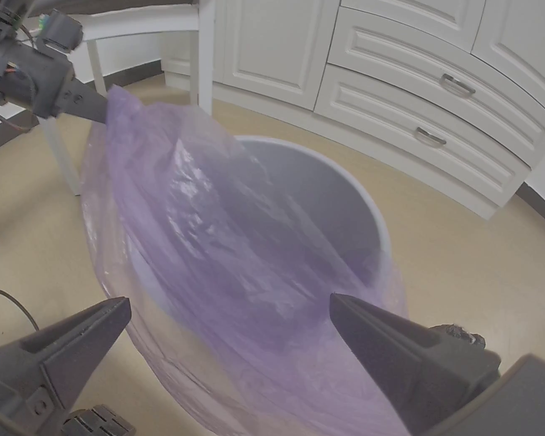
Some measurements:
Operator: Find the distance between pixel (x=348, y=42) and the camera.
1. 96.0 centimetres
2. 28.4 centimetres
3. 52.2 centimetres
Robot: 3
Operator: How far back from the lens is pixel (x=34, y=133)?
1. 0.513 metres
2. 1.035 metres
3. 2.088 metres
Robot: 1
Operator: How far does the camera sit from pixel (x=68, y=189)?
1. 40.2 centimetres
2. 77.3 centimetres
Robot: 1
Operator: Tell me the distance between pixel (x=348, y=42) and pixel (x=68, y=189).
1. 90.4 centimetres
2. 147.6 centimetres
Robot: 1
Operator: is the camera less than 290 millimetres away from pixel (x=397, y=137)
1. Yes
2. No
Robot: 2
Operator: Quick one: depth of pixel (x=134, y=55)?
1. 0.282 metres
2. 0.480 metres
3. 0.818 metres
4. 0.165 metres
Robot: 3
